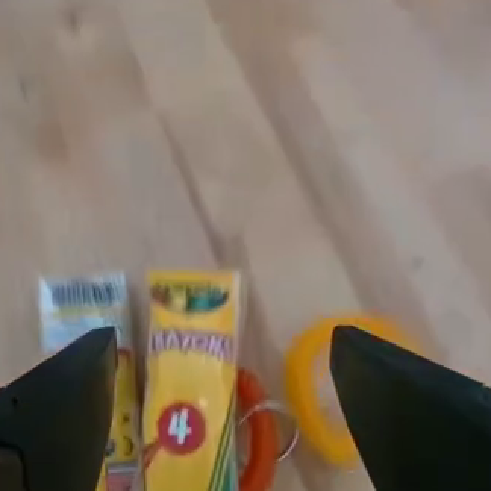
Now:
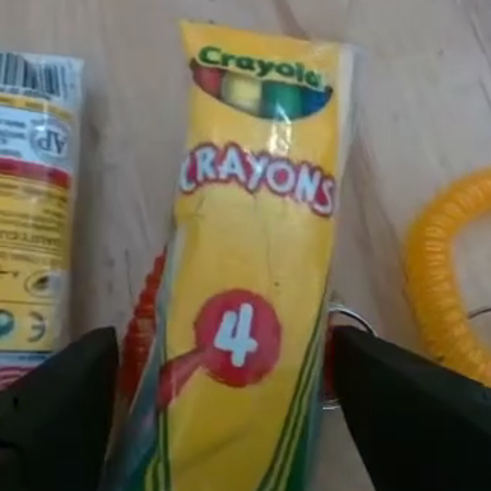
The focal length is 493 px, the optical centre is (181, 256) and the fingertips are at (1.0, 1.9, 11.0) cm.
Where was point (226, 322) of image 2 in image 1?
[174, 420]
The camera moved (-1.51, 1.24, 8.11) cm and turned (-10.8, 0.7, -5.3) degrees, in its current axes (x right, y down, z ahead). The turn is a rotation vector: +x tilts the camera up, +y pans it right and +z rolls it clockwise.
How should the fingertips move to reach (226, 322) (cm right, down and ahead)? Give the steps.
Match in image 1: (174, 420)
Lens distortion: small
Without the rotation = (174, 420) rotated by (10.8, -0.7, 5.3) degrees = (158, 320)
Parallax in x = 158 - 226 = -68 px
Pixels from centre = 158 - 181 = -23 px
Depth = (focal length * move right - pixels from centre * move ahead) / parallax = (493 * (-1.51) - (-23) * 8.11) / (-68) = (-744.43 - (-186.53)) / (-68) = -557.9 / (-68) = 8.2 cm
Right of the camera = (x - centre x) * depth / focal length = (226 - 181) * 8.2 / 493 = 0.7 cm
Down from the camera = (y - centre y) * depth / focal length = (322 - 256) * 8.2 / 493 = 1.1 cm
From the fingertips = (right, down, depth) - fingertips = (0.7, 1.1, 8.2) - (1.0, 1.9, 11.0) = (-0.3, -0.8, -2.8) cm
Between the fingers? maybe
